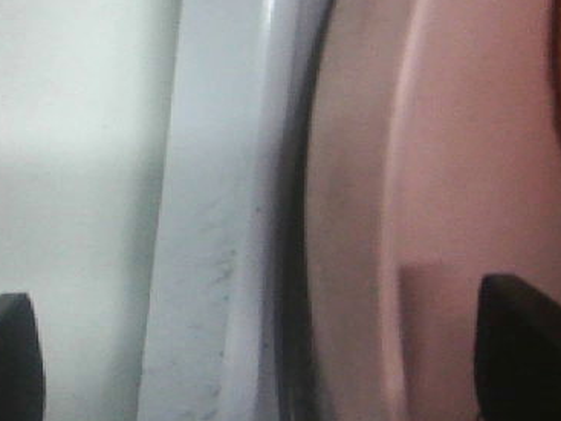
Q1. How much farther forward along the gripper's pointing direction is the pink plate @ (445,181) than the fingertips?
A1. 0.036 m.

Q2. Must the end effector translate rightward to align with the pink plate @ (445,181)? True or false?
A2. True.

